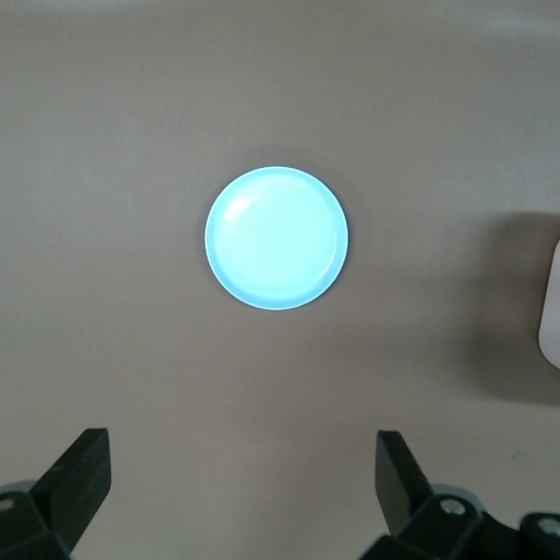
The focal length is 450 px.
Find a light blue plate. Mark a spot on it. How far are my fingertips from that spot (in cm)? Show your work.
Where the fingertips would meet: pixel (242, 456), depth ≈ 16.4 cm
Light blue plate: pixel (275, 230), depth ≈ 59.6 cm
Forward = object depth - fingertip depth = 59.6 - 16.4 = 43.2 cm
Right of the fingertips ≈ 1.7 cm
Down from the fingertips ≈ -13.4 cm
Straight-line distance = sqrt(forward^2 + right^2 + down^2) = sqrt(43.2^2 + 1.7^2 + (-13.4)^2) = 45.3 cm
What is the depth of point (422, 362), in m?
0.619
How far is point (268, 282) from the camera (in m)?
0.607
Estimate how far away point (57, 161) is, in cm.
60.4
